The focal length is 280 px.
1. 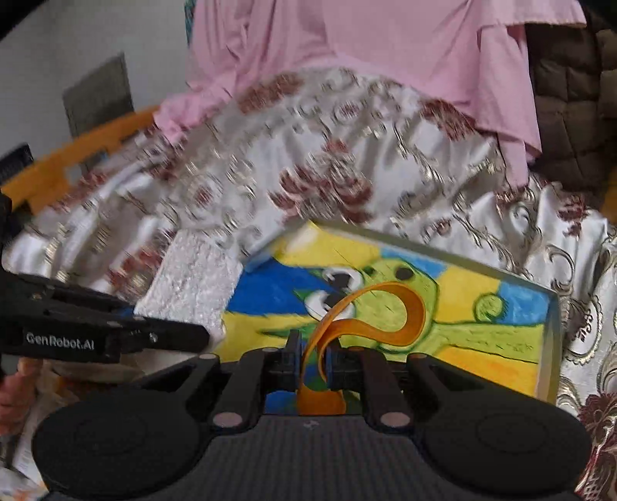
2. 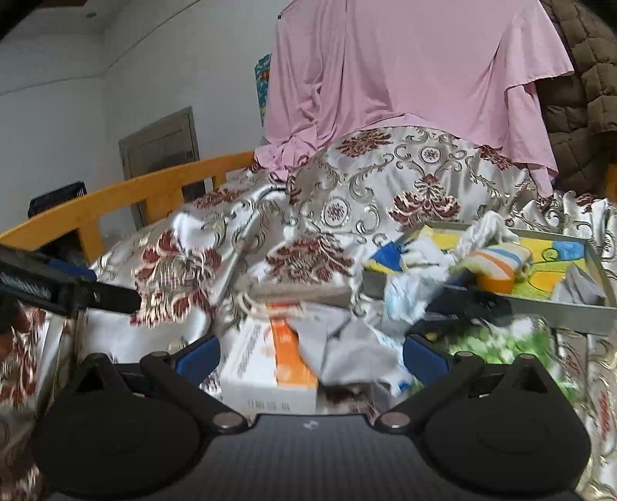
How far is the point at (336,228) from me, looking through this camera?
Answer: around 23.6 inches
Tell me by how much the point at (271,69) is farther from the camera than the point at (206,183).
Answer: around 9.2 inches
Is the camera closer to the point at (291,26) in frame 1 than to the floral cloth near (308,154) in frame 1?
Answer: no
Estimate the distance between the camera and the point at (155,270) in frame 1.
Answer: around 13.5 inches
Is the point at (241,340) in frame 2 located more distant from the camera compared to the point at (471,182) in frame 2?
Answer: no
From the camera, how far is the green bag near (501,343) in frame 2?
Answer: around 8.0 inches
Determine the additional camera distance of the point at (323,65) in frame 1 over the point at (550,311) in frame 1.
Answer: around 11.6 inches
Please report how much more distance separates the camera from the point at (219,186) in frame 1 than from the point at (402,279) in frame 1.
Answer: around 5.1 inches
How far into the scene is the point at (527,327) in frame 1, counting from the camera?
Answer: around 9.3 inches
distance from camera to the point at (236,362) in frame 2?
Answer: around 8.8 inches
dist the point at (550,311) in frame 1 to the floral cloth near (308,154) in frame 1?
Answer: around 16.3 inches
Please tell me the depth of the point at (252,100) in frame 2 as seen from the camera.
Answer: around 48.9 inches
